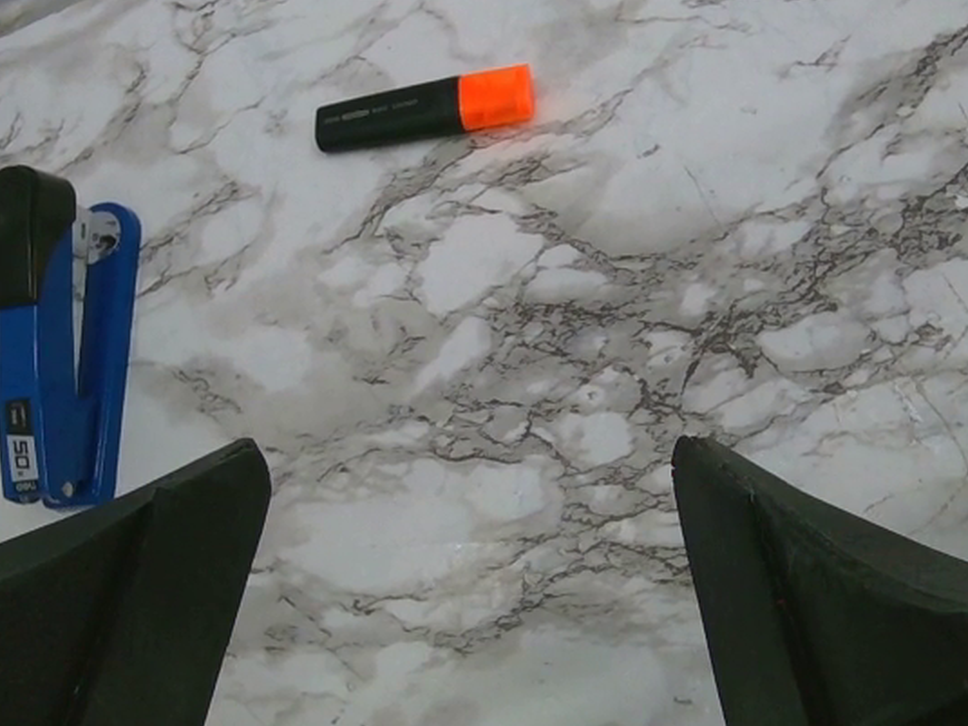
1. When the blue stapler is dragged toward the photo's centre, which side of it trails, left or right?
left
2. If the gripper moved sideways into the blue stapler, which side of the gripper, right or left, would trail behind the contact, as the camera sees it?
right
